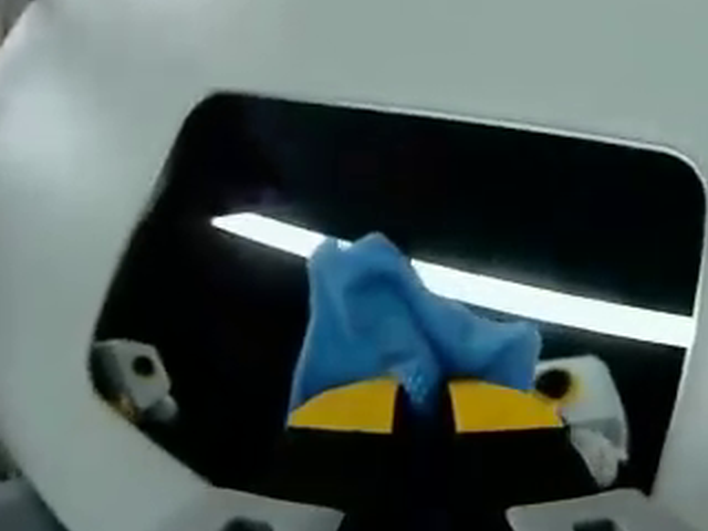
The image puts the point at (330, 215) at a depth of 17.1 cm.
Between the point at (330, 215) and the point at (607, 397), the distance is 11.2 cm.
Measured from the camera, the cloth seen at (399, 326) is 11.9 cm away.
